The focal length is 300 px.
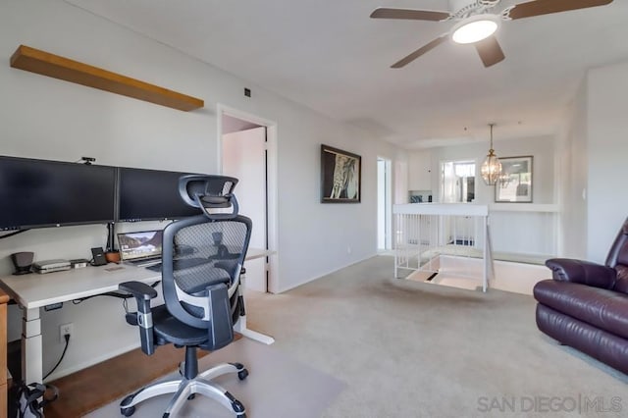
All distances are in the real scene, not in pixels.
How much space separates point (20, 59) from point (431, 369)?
10.5 feet

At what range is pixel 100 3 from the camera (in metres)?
2.07

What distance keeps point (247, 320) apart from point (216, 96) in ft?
7.37

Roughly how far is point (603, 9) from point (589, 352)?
2.44 metres

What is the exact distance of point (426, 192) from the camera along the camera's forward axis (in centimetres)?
795

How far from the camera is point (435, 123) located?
5266 mm

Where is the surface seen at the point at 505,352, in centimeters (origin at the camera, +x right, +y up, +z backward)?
(147, -110, -233)

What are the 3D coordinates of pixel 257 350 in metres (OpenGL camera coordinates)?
(-0.44, -1.12, -2.39)

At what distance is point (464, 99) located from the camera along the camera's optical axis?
403 cm

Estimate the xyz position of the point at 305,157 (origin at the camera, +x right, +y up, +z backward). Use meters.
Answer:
(-0.12, 0.73, -4.32)

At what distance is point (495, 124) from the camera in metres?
5.34

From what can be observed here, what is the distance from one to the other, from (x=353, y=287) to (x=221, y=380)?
7.87 ft

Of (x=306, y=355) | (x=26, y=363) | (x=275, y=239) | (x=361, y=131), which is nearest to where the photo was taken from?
(x=26, y=363)

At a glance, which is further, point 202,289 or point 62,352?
point 62,352

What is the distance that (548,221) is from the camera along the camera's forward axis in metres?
6.31

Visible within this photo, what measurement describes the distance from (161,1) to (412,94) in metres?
2.88

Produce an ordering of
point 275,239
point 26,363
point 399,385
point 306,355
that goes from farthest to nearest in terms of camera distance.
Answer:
point 275,239
point 306,355
point 399,385
point 26,363

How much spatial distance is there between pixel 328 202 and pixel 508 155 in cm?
471

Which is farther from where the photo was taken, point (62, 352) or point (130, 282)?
point (62, 352)

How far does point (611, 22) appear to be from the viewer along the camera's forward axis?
2334 millimetres

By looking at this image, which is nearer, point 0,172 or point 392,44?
point 0,172

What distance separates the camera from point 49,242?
1.99 metres

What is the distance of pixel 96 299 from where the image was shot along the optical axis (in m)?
2.21
